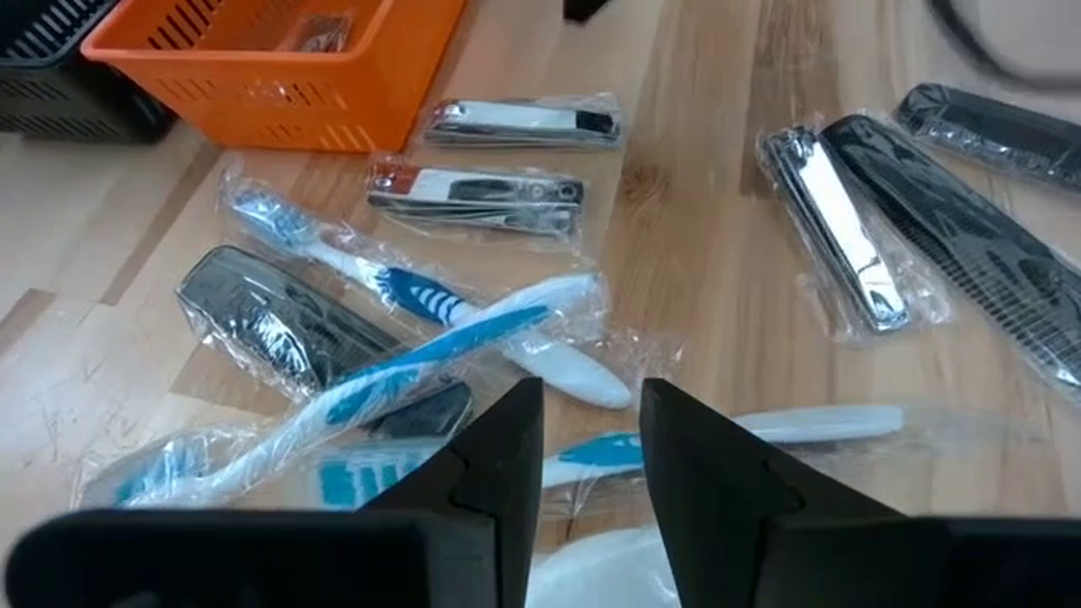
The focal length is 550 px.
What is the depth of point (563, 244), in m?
0.193
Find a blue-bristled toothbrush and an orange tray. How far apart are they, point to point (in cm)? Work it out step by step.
Blue-bristled toothbrush: pixel (362, 397), depth ≈ 16.0 cm
Orange tray: pixel (267, 98), depth ≈ 20.4 cm
Gap in the image plane ≈ 11.6 cm
Depth gap = 20.4 - 16.0 = 4.4 cm
Straight-line distance = √(gap in the image plane² + depth gap²) = √(11.6² + 4.4²) = 12.4 cm
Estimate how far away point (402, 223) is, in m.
0.206
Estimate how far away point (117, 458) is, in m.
0.172
